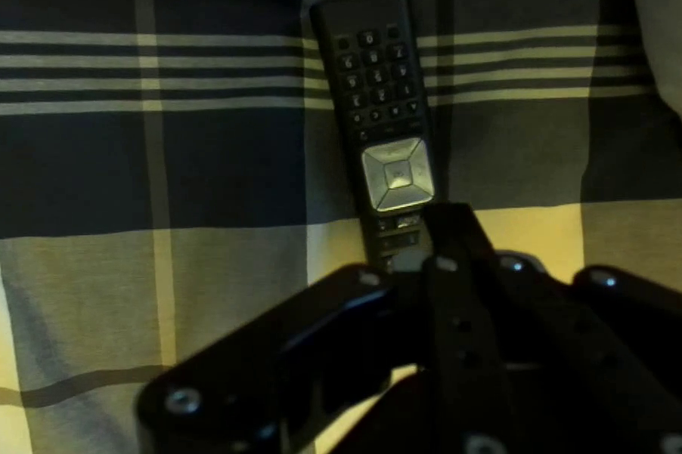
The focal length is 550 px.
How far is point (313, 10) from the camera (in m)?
0.284
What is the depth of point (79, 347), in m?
0.284
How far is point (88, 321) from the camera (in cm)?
28.4
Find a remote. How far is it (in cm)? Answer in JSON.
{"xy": [379, 125], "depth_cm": 28.3}
